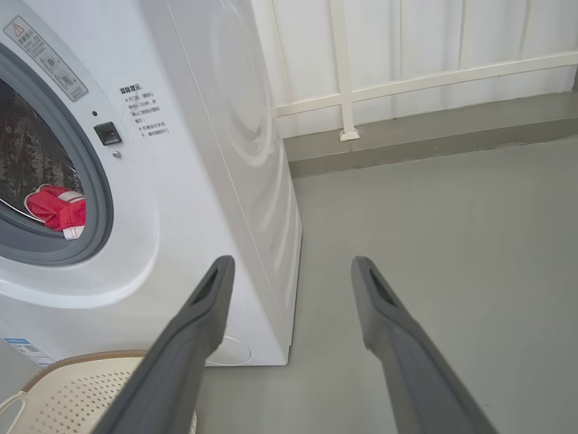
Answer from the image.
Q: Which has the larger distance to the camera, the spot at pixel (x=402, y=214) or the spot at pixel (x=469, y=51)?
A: spot at pixel (x=469, y=51)
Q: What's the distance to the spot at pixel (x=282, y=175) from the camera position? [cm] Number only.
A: 66.0
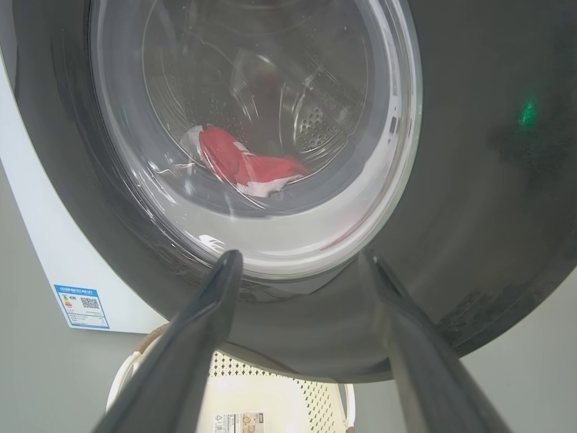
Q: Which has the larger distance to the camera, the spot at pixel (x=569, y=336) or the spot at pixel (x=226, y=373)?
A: spot at pixel (x=569, y=336)
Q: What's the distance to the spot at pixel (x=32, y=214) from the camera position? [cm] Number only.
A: 40.4
